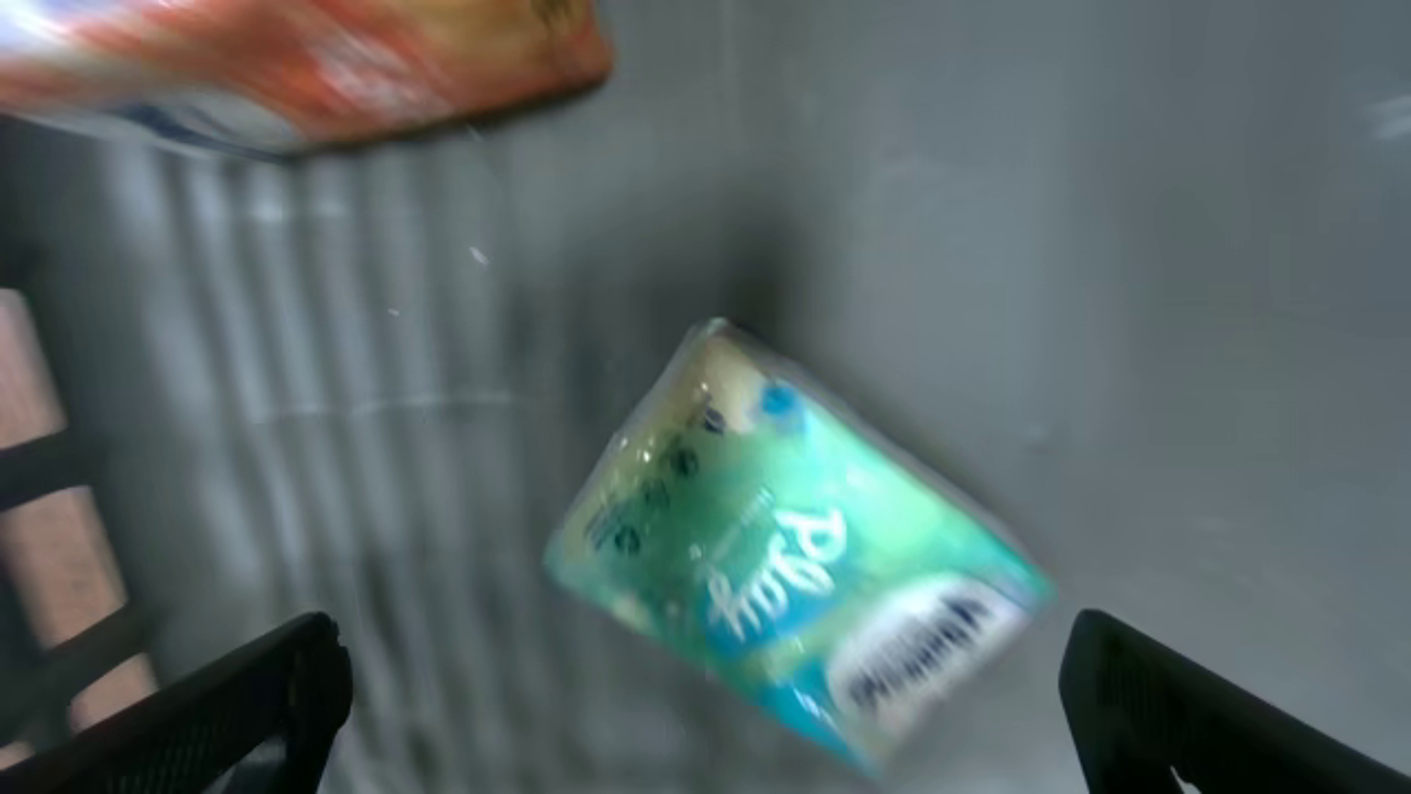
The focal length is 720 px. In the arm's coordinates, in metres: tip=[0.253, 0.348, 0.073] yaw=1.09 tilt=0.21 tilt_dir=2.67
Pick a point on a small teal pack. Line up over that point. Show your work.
Small teal pack: pixel (766, 539)
Where the gripper would land: (703, 502)
Gap right in the image ≈ 0.012 m
Gap up in the image ≈ 0.002 m
Image right, in the arm's axes = (cos(yaw), sin(yaw)) = (cos(1.09), sin(1.09)) = (0.462, 0.887)
Image up, in the arm's axes = (-sin(yaw), cos(yaw)) = (-0.887, 0.462)
Move = gap right · image right + gap up · image up = 0.012 · (0.462, 0.887) + 0.002 · (-0.887, 0.462) = (0.004, 0.012) m
Goal = tip + move = (0.253, 0.348) + (0.004, 0.012) = (0.257, 0.360) m
Distance to move = √(0.004² + 0.012²) = 0.013 m
Lined up before moving (within 0.02 m)? 0.013 < 0.02, so yes
